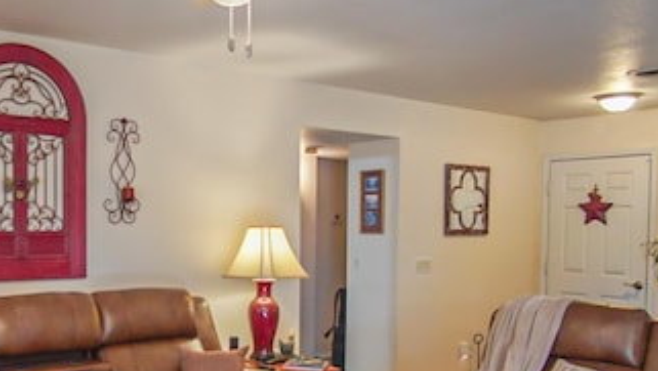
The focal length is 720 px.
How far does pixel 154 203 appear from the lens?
13.5 ft

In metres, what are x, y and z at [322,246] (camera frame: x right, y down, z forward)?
(-0.08, 0.61, 7.15)

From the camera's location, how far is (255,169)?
15.4ft

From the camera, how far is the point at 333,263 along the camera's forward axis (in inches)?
285

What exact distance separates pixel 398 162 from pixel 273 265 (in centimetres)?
180

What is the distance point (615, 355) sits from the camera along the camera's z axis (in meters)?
3.43

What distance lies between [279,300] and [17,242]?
188cm

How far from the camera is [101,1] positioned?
310 cm

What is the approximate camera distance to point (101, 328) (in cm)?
343

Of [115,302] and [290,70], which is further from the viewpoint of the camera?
[290,70]

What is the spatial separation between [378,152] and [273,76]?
139 cm

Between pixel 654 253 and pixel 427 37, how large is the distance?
3435 mm

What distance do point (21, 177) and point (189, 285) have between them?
1.24m

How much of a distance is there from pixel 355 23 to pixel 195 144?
1331 mm

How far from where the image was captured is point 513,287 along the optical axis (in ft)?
22.1

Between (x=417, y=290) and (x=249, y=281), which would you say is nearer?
(x=249, y=281)

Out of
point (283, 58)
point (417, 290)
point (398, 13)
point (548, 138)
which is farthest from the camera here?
point (548, 138)

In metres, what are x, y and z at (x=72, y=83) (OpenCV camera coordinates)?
(-1.38, -0.56, 3.76)

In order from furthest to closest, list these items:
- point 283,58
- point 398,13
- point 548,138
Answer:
point 548,138 → point 283,58 → point 398,13

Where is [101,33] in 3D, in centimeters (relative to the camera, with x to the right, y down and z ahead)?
(-117, -78, 364)

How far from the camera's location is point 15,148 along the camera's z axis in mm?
3523

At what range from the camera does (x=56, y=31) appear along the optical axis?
11.7ft

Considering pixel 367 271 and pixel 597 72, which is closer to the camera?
pixel 597 72
